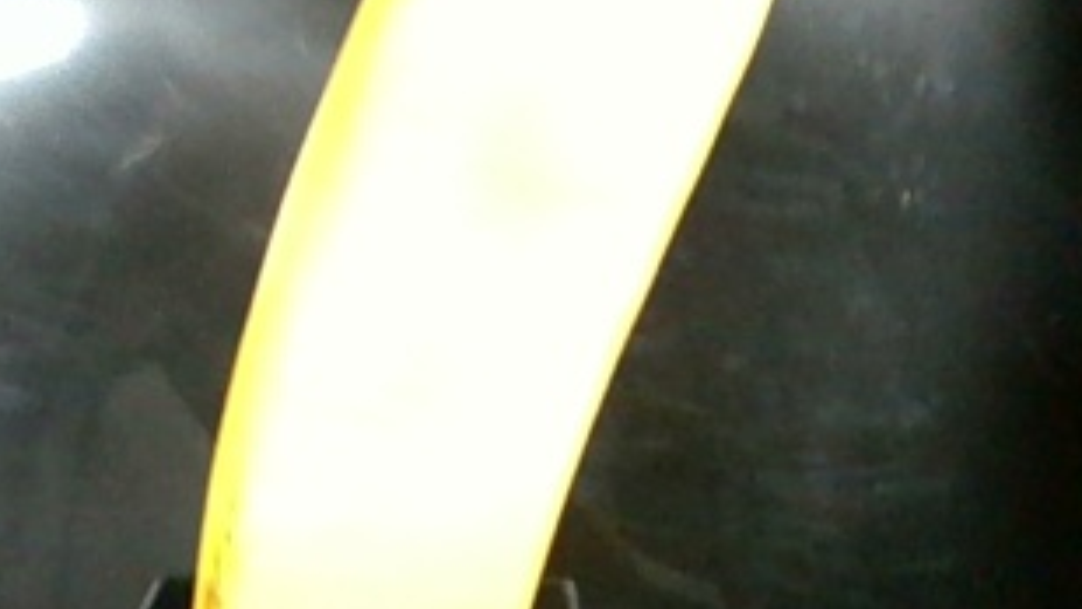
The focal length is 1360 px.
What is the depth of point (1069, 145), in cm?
23.0
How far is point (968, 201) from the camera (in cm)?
23.2
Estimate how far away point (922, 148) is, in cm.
23.2
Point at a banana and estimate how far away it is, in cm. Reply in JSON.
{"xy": [562, 15], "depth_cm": 11.8}
